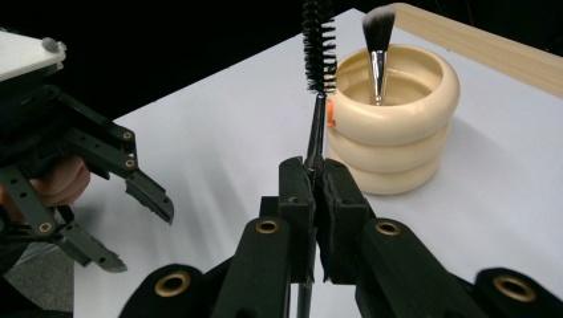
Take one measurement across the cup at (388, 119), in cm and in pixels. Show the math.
Actual size ≈ 12.7 cm
Opposite edges: (369, 193), (408, 45)
Size in pixels = √((408 - 369)² + (193 - 45)²) = 153 px
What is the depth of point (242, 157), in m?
0.334
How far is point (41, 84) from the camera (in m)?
0.181
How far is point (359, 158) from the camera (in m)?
0.228
